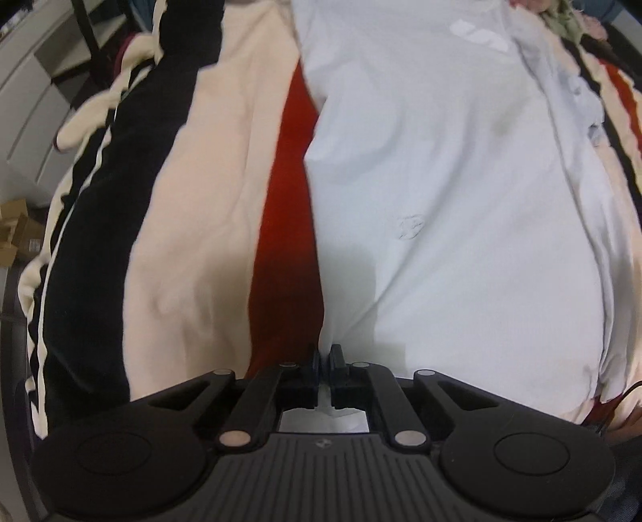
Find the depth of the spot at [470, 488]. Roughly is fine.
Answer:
43 mm
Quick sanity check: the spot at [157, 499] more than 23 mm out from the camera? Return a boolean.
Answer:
true
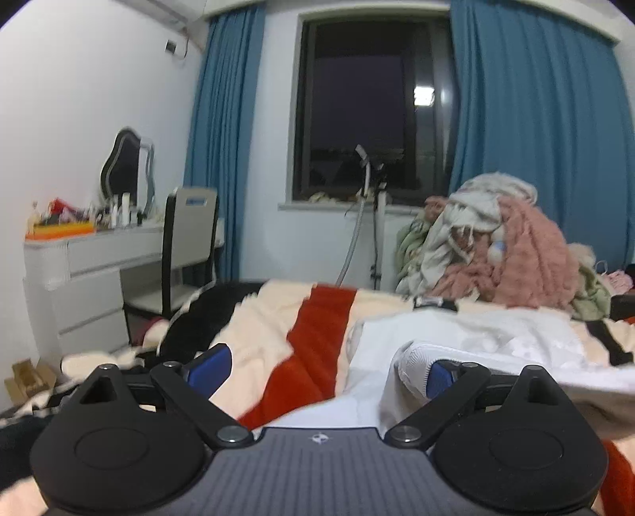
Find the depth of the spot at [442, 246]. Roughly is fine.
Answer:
1188 mm
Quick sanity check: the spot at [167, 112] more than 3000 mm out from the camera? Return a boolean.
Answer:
false
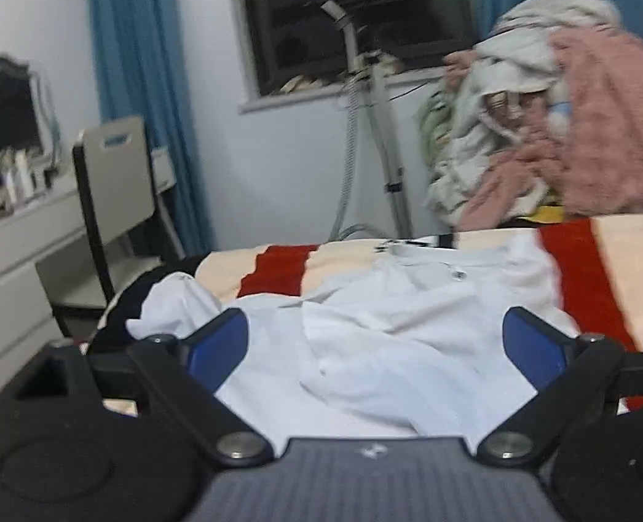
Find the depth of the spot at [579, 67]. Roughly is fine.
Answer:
918 mm
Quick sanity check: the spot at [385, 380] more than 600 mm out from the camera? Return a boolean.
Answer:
false
